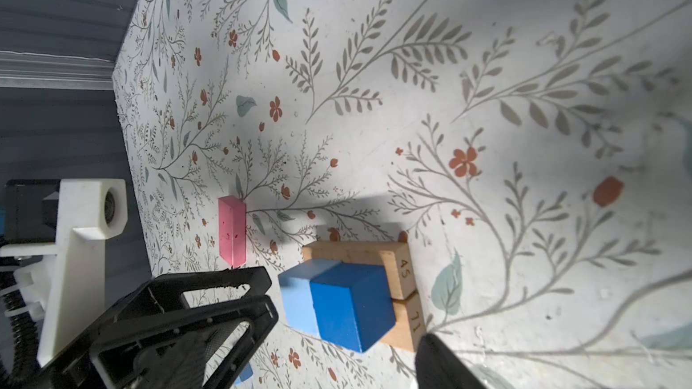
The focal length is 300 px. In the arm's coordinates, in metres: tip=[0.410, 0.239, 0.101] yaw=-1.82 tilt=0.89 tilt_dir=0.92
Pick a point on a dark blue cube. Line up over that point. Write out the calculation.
Dark blue cube: pixel (349, 311)
Spot straight below the gripper: (437, 264)
Gap right in the picture ≈ -0.022 m
Gap up in the picture ≈ -0.017 m
Picture right, in the arm's axes = (cos(yaw), sin(yaw)) = (cos(-1.82), sin(-1.82)) = (-0.247, -0.969)
Picture up, in the arm's axes = (-sin(yaw), cos(yaw)) = (0.969, -0.247)
Move = gap right × picture right + gap up × picture up = -0.022 × (-0.247, -0.969) + (-0.017) × (0.969, -0.247) = (-0.011, 0.026) m
Goal = tip + move = (0.410, 0.239) + (-0.011, 0.026) = (0.399, 0.265) m
Distance to move = √((-0.011)² + 0.026²) = 0.028 m
Lined up already (within 0.02 m)? 0.028 ≥ 0.02, so no
